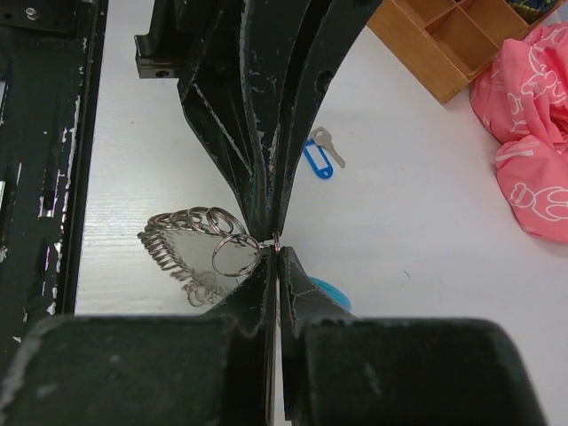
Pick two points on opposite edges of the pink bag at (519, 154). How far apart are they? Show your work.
True span ≈ 20.0 cm
Edge pixels: (519, 41), (519, 220)
Apparent span = 220 - 41 = 179 px
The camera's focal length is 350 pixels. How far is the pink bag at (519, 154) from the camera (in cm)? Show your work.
Distance from the camera = focal length · true span / apparent span = 350 · 20.0 / 179 = 39.1 cm
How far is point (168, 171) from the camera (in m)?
0.33
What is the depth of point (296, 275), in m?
0.11
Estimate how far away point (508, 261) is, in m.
0.40
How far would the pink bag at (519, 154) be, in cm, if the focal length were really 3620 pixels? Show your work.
Distance from the camera = focal length · true span / apparent span = 3620 · 20.0 / 179 = 404.5 cm
